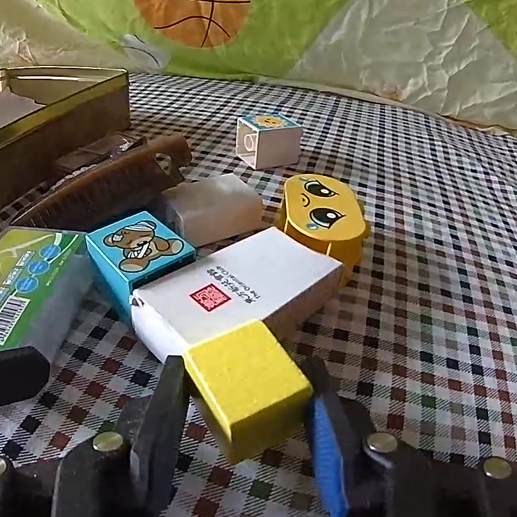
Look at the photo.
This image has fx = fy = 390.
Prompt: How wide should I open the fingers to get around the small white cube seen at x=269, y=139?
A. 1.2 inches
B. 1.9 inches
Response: B. 1.9 inches

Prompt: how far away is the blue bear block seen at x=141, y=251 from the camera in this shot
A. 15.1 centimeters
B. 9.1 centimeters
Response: A. 15.1 centimeters

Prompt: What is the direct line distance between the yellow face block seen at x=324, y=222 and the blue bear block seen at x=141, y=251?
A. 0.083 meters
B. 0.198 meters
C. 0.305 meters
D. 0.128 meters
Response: A. 0.083 meters

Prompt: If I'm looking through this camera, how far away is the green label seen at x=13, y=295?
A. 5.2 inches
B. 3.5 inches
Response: A. 5.2 inches

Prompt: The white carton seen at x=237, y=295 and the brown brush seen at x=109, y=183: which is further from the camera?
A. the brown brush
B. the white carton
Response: A. the brown brush

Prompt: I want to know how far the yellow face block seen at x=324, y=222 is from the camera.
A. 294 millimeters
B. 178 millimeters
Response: B. 178 millimeters

